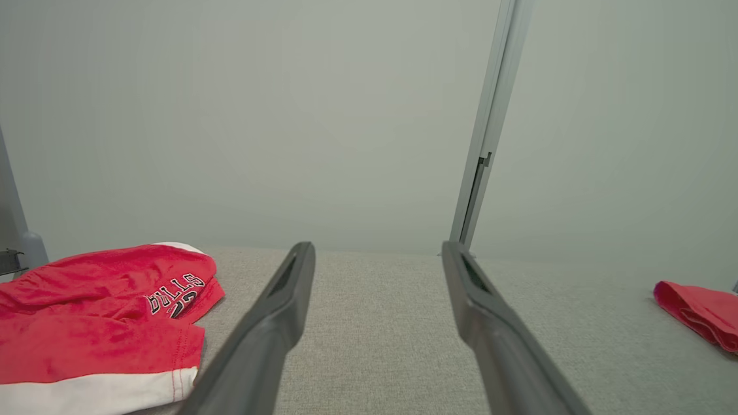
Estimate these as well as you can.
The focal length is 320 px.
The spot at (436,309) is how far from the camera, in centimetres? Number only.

34.7

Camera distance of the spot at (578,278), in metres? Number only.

0.469

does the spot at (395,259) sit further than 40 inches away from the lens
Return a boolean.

False

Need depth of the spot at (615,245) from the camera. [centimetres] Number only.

84.8

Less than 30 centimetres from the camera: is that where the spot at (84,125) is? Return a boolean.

False

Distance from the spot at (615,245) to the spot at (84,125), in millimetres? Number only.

1291

